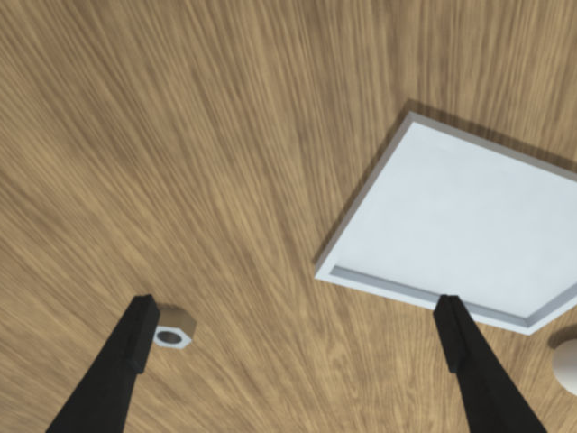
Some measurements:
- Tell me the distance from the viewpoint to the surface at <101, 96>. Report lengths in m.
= 0.188
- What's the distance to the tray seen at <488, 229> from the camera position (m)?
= 0.224
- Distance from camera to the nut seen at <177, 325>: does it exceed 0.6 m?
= no
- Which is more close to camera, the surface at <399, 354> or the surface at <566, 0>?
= surface at <566, 0>
